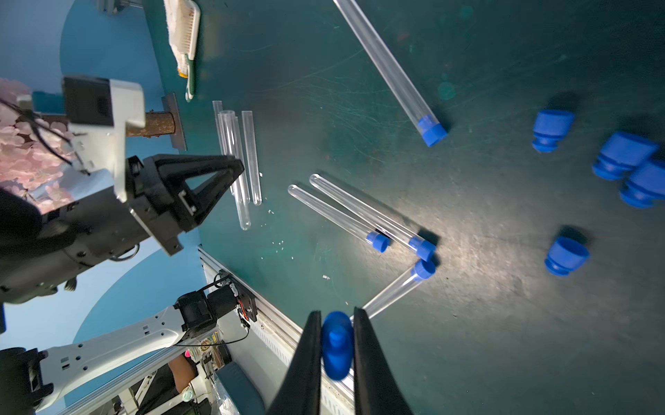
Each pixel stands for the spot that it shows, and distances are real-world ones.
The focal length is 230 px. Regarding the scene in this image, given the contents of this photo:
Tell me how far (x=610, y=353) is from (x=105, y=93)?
36.9 cm

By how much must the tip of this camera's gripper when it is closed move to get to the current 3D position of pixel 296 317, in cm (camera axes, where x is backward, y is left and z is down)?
(-32.7, 6.6, 15.9)

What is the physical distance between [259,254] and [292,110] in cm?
29.2

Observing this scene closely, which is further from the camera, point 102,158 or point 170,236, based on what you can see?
point 170,236

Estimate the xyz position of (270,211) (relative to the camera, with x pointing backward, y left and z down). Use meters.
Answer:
(-0.398, 0.106, 0.027)

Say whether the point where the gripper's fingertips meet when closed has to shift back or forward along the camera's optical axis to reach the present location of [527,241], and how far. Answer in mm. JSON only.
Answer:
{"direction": "forward", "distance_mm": 64}

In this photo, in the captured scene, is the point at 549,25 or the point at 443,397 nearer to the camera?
the point at 549,25

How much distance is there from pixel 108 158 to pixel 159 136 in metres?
0.579

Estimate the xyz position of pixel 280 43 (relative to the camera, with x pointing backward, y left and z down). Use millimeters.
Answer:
(-288, 65, -174)

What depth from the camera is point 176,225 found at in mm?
215

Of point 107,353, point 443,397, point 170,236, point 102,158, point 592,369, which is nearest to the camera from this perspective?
point 592,369

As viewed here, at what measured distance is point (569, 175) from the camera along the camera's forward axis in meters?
0.138

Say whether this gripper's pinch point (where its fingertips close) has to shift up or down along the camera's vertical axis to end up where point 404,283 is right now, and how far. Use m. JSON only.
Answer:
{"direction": "down", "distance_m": 0.035}

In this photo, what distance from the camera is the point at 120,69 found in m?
0.643

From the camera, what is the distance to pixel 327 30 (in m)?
0.235

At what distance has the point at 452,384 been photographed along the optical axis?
0.227 m

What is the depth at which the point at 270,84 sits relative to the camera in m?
0.319

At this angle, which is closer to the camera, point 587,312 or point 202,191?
point 587,312

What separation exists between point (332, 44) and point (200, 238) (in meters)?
0.742

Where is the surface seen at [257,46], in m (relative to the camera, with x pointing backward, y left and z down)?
(-0.320, 0.103, -0.188)

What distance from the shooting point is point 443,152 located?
18.4 cm

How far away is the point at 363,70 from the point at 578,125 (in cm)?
15.7

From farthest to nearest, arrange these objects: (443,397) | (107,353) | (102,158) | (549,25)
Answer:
(107,353) > (443,397) > (102,158) > (549,25)

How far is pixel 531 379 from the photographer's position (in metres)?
0.177

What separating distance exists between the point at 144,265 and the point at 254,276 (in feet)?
1.517

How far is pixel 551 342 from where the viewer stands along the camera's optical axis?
0.536 ft

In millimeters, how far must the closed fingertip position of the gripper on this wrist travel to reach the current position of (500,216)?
144
